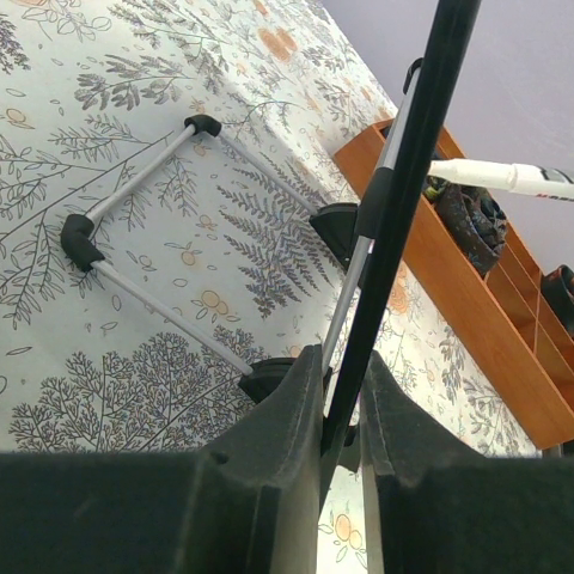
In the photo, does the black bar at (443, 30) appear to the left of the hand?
no
